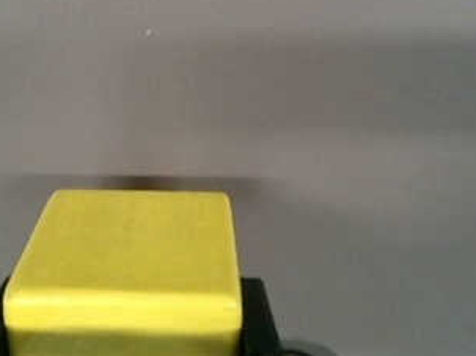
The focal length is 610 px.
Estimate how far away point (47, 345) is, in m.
0.127
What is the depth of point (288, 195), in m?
0.196
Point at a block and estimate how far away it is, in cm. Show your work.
Location: (123, 317)
Endpoints: (7, 327), (241, 327)
Size in the image = 241 - 7 = 234 px
Actual size ≈ 4.9 cm
Distance = focal length · actual size / size in the image = 610 · 4.9 / 234 = 12.8 cm
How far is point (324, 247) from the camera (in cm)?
20.0
